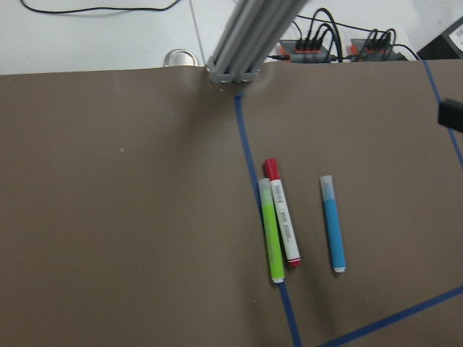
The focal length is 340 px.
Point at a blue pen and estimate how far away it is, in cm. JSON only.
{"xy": [338, 259], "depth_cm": 44.0}
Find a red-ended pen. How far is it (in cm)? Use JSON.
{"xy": [286, 230], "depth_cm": 42.8}
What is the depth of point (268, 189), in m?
0.442
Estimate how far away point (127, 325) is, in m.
0.356
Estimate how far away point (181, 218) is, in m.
0.405
